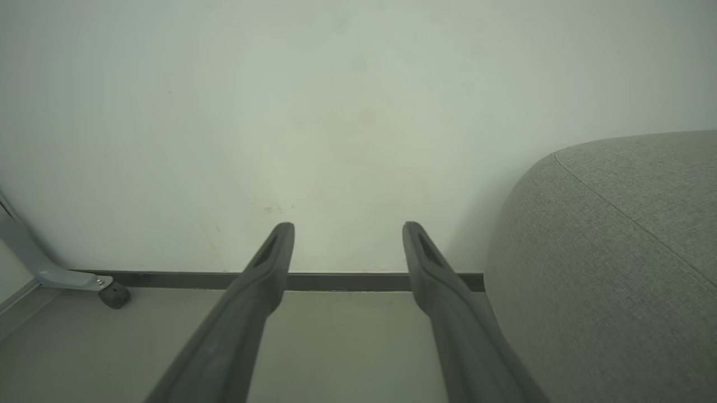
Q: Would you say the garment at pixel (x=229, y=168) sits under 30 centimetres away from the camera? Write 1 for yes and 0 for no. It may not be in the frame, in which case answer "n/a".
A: n/a
